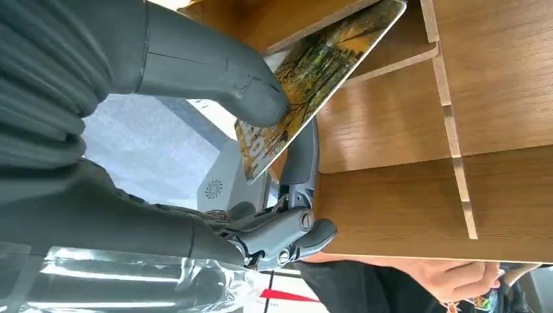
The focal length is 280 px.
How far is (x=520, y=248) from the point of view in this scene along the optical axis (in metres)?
0.152

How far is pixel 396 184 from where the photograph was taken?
21.3cm

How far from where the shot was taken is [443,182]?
0.637 feet

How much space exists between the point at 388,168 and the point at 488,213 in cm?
7.3

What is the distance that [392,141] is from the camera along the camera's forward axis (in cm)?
20.5

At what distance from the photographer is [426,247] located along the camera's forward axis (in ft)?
0.580

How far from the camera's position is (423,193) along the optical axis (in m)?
0.198

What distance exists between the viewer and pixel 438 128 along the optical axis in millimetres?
185

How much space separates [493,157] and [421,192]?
0.163 ft

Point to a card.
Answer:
(320, 64)

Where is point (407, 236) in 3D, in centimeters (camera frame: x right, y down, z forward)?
(8.7, 5.2, 18.8)

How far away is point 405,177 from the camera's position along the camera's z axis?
212 mm

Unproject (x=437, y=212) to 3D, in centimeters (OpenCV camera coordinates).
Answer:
(10.6, 3.6, 18.5)

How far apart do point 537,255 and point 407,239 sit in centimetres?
6.4
